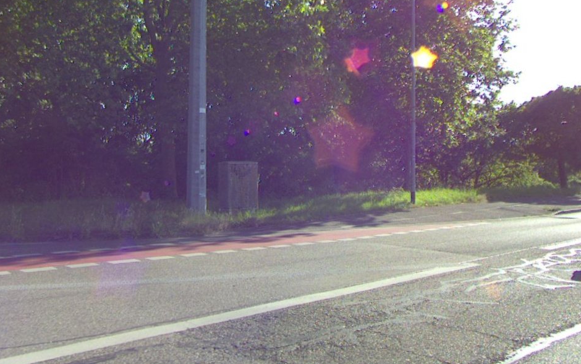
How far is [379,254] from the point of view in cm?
1063

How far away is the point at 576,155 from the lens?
117ft

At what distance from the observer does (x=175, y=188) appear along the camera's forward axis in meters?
20.9

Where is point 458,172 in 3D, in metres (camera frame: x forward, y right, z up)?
(37.12, 9.34, 0.55)

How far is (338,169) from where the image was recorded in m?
30.1

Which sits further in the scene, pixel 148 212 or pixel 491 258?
pixel 148 212

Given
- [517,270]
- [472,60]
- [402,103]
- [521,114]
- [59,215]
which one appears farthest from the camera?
[521,114]

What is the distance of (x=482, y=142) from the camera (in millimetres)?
32525

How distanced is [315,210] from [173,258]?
8.67 meters

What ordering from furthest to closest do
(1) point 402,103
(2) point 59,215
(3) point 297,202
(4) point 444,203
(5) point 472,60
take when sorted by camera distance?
(1) point 402,103
(5) point 472,60
(4) point 444,203
(3) point 297,202
(2) point 59,215

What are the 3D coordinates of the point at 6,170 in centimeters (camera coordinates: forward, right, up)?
(2065, -1012, 36)

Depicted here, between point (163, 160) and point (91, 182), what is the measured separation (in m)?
2.75

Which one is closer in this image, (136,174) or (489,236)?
(489,236)

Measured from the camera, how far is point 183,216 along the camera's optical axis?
586 inches

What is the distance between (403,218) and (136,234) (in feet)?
25.7

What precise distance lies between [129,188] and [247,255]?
12.6 m

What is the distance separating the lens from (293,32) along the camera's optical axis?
16.2 m

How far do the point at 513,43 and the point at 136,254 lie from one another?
2008 cm

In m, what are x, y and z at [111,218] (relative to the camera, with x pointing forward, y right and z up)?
(13.98, -4.19, -0.83)

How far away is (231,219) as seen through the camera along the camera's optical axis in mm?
15511

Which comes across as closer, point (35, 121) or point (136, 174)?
point (35, 121)

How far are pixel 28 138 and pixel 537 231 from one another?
51.5 ft

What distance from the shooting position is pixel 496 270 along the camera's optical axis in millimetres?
9200
